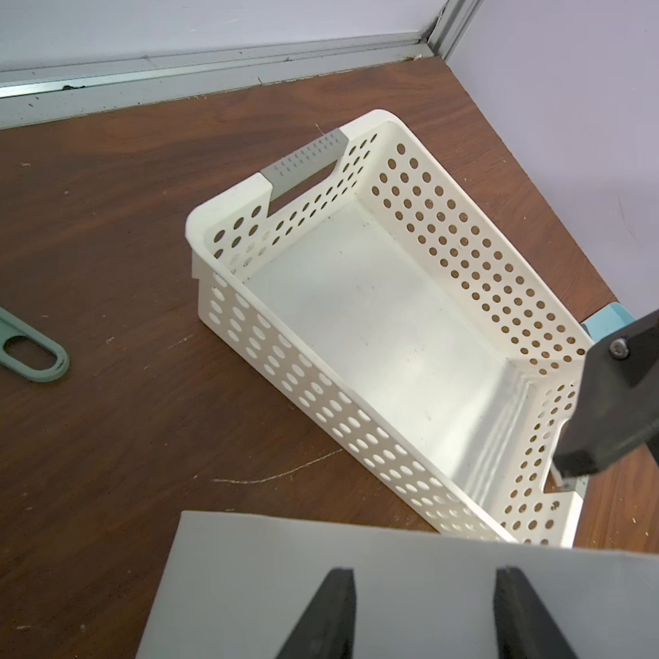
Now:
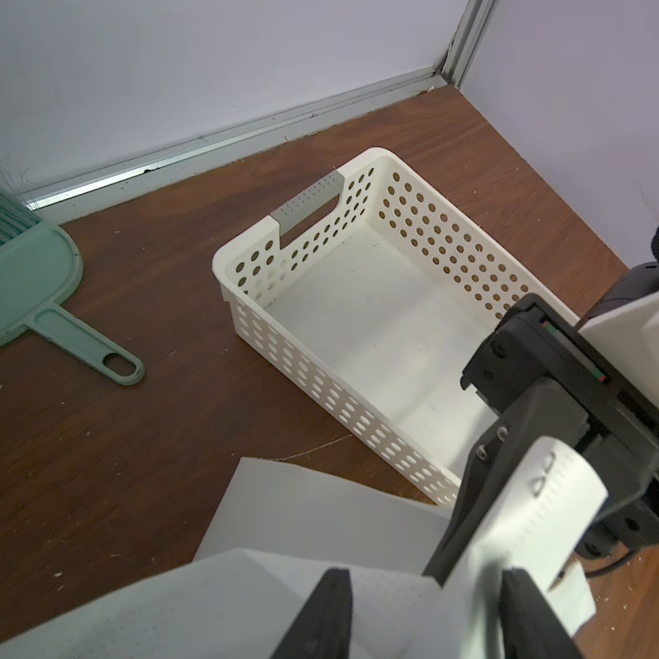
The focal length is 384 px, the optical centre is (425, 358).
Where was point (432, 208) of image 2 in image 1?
[439, 191]
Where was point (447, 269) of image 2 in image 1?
[445, 262]
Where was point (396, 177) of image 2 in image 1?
[401, 149]
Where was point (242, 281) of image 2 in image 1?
[218, 254]
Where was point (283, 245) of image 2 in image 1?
[270, 213]
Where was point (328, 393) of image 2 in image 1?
[325, 403]
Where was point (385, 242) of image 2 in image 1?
[376, 223]
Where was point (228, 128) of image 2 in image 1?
[186, 53]
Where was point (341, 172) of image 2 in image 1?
[345, 132]
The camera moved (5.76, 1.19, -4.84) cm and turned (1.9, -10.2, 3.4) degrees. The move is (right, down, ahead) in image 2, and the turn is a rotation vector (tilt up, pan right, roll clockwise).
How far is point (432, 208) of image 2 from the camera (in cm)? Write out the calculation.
Same point in image 1: (439, 191)
Lens distortion: small, but non-square pixels can throw off triangulation
Estimated depth ≈ 38.5 cm
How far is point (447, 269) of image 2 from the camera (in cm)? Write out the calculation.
Same point in image 1: (445, 262)
Lens distortion: small
Corrected for the turn = (445, 262) rotated by (-1.9, 10.2, -3.4) degrees = (509, 270)
Parallax in x = 509 - 447 = 62 px
Pixels from centre = 509 - 425 = 84 px
Depth = (focal length × move right - pixels from centre × move ahead) / parallax = (384 × 5.76 - 84 × (-4.84)) / 62 = (2211.84 - (-406.56)) / 62 = 2618.4 / 62 = 42.2 cm
